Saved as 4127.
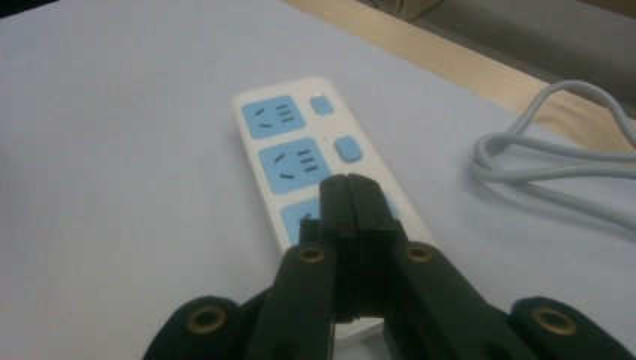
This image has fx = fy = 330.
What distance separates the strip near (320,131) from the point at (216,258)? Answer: Approx. 9.5 cm
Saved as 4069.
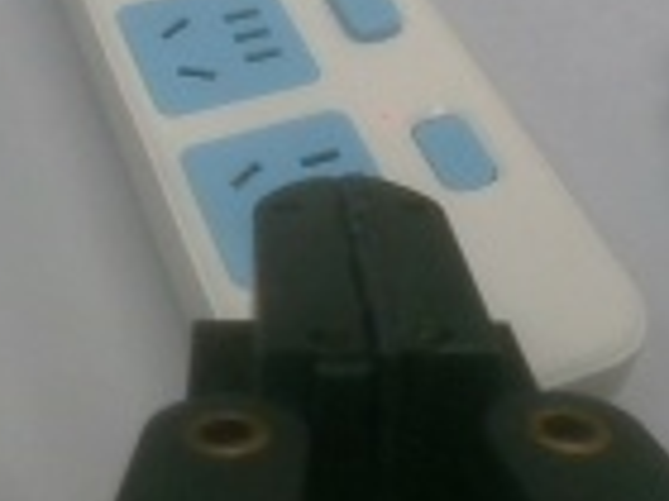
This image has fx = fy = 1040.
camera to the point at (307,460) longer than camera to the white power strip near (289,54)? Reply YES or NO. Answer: NO
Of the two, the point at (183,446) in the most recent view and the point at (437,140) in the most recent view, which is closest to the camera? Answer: The point at (183,446) in the most recent view
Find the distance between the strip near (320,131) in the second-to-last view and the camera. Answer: Approx. 20.0 cm
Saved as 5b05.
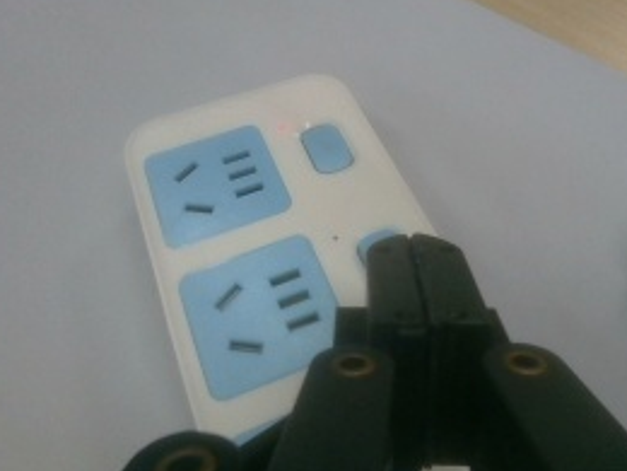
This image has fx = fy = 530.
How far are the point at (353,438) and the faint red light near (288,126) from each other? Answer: Approx. 11.6 cm
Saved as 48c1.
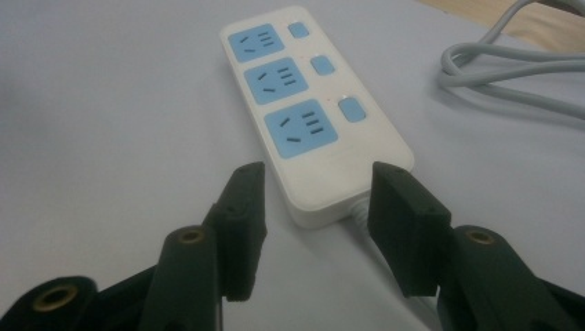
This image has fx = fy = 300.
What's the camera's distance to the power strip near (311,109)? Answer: Approx. 17.8 cm
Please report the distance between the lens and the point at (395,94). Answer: Approx. 21.9 cm
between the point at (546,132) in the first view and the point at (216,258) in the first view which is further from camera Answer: The point at (546,132) in the first view
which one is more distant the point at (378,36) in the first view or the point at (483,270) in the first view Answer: The point at (378,36) in the first view
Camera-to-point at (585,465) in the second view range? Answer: Approx. 7.1 cm
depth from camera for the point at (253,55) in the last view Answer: Approx. 20.7 cm
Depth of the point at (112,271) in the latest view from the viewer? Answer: Approx. 16.8 cm
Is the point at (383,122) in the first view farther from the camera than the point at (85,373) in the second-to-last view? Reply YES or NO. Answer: YES
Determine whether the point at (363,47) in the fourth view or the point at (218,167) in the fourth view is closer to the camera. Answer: The point at (218,167) in the fourth view
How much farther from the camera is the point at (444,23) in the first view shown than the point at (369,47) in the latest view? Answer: 141.8 cm
